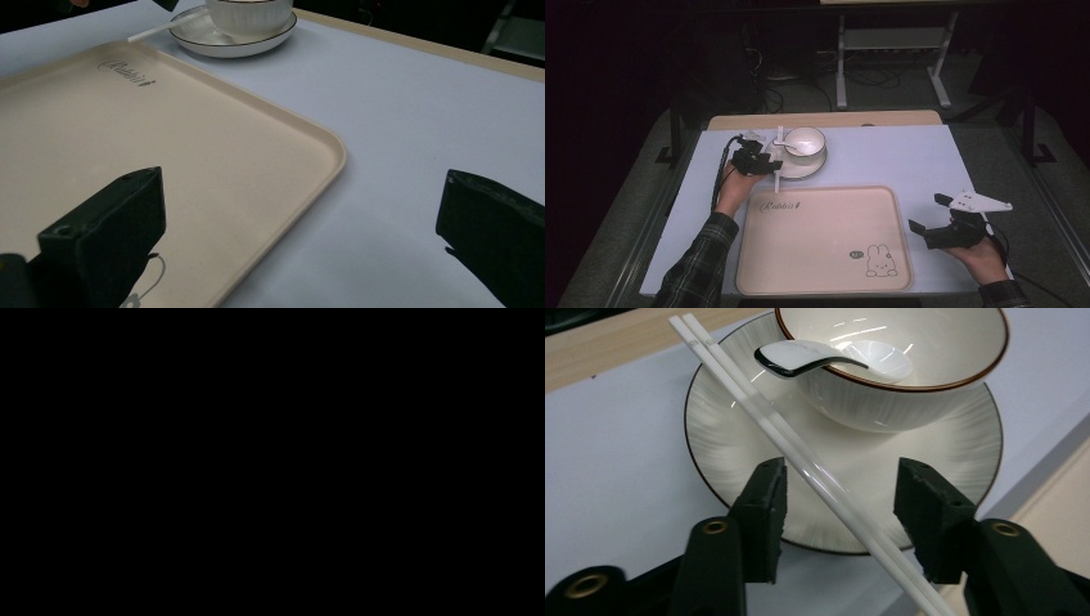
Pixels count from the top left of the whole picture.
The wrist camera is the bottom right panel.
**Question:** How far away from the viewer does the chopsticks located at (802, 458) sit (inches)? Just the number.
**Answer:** 5.2

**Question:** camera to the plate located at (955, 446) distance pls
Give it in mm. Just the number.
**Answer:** 171

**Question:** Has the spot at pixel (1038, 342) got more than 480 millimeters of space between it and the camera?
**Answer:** No

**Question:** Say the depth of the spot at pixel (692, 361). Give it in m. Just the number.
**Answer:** 0.212

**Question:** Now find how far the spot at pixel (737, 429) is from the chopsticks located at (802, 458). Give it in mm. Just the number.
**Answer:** 63

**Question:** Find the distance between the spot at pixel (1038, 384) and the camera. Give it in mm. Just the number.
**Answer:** 228

